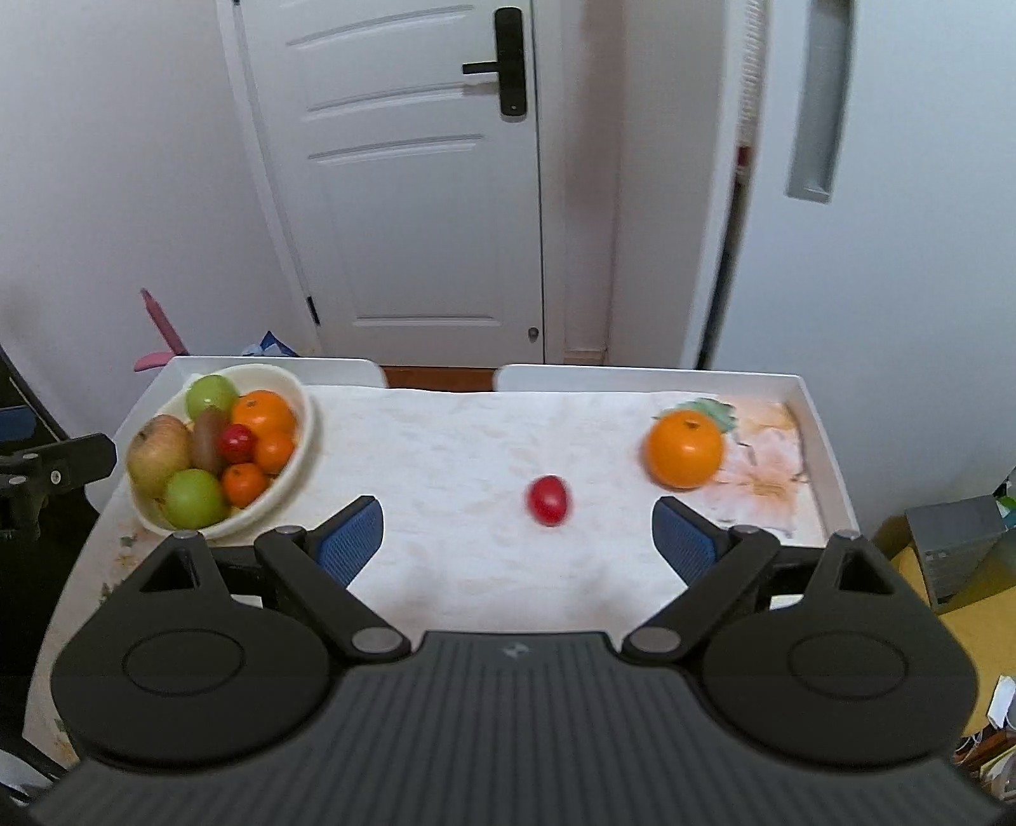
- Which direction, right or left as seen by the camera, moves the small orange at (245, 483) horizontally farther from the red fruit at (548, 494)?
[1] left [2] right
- [1]
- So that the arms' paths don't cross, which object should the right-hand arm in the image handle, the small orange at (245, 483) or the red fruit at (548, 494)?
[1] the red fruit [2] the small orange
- [1]
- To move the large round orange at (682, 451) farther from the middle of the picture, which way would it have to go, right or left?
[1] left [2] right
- [2]
